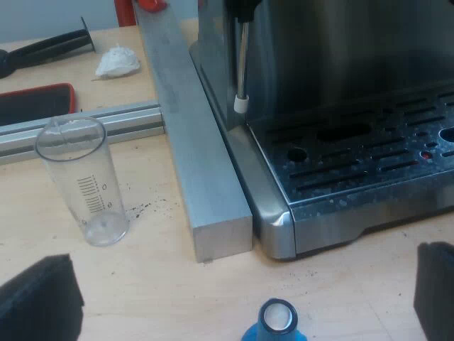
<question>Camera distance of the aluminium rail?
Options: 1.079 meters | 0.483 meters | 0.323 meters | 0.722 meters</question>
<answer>0.483 meters</answer>
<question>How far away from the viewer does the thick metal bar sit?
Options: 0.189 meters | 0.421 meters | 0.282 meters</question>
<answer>0.421 meters</answer>
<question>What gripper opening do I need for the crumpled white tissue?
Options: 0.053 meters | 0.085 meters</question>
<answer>0.053 meters</answer>
